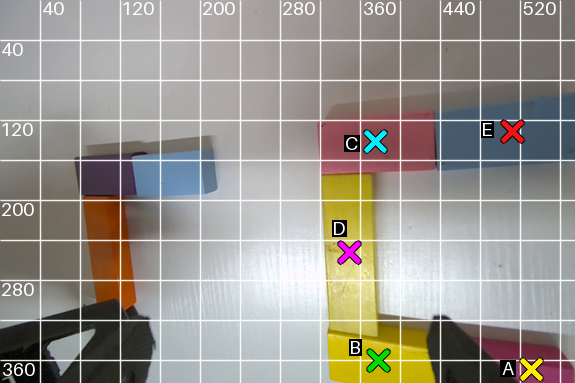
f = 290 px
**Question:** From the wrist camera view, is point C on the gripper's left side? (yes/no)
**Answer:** No

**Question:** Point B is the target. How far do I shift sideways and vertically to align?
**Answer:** That's 5.4 cm right and 7.9 cm down.

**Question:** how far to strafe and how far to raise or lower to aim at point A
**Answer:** Adjust 12.4 cm right and 6.0 cm down.

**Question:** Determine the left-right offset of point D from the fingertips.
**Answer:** Best guess: 3.7 cm right.

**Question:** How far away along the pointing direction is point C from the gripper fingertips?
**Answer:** Point C is 8.5 cm ahead.

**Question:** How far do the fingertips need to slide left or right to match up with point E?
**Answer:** About 10.6 cm right.

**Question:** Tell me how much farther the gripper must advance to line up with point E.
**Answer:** Looks like 6.8 cm.

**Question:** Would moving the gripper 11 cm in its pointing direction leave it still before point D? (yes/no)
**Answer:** No

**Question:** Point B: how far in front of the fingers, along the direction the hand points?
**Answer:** 4.4 cm along the approach axis.

